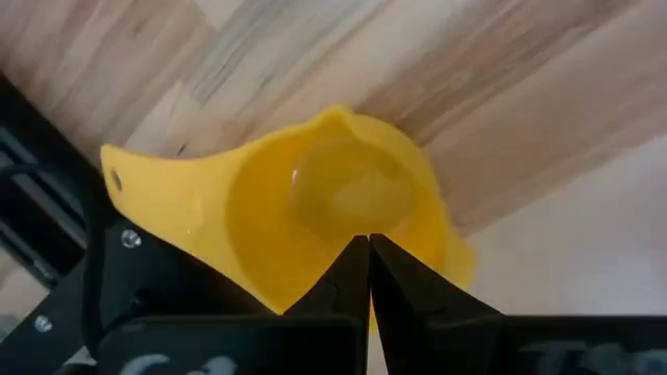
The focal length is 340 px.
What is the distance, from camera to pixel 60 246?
0.194 meters

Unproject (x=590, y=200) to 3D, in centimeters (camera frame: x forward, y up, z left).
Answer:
(12.9, -0.4, -9.8)

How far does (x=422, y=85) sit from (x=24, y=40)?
18.5 centimetres

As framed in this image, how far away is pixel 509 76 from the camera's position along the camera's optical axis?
11.9cm

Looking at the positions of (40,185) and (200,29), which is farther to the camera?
(40,185)

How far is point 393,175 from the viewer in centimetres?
13.6

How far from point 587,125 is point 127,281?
206 mm

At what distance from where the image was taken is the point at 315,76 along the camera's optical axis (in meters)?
0.134

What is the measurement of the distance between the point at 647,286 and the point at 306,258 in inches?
5.54

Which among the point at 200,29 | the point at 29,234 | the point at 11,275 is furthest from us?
the point at 11,275

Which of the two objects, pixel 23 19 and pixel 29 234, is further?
pixel 29 234

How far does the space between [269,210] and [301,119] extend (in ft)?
0.133

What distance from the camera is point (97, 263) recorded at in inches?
6.32

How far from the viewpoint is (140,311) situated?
0.551 ft

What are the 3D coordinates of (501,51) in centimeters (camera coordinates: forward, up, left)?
(11.7, 4.9, -5.7)

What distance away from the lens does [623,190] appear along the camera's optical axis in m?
0.125

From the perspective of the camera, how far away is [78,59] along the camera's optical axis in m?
0.156
